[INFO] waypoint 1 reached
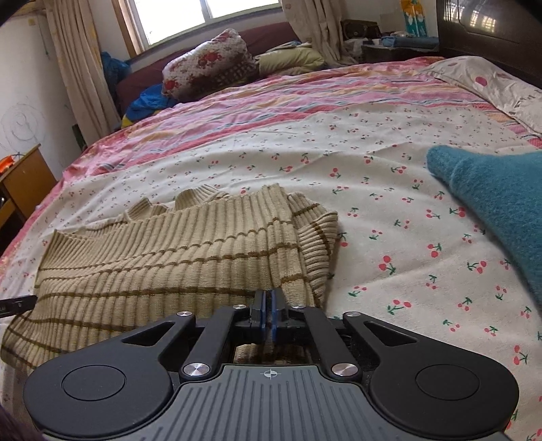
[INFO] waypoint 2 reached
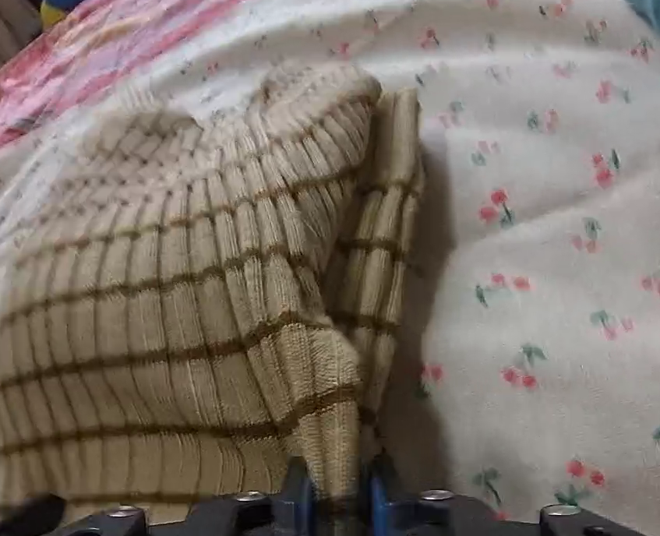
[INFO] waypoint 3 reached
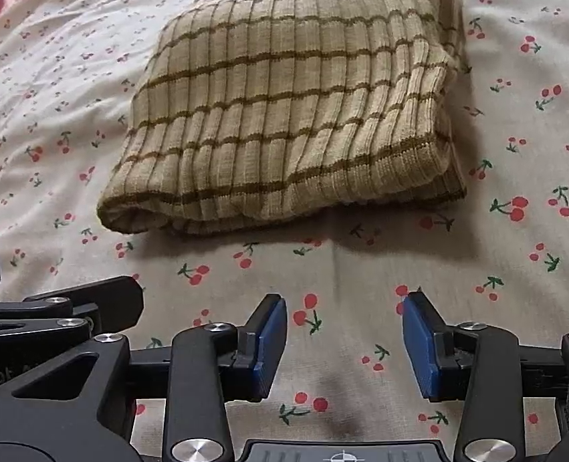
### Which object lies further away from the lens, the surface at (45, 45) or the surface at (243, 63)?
the surface at (45, 45)

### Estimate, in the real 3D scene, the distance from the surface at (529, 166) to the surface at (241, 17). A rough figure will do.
178 millimetres

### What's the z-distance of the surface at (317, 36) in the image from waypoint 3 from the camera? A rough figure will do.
251 millimetres

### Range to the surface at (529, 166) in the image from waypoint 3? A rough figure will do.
227 millimetres

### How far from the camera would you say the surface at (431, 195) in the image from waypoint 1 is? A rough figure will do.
228 millimetres

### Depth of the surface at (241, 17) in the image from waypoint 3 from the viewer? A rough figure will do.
266 millimetres

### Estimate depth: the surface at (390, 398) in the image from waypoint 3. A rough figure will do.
179 millimetres

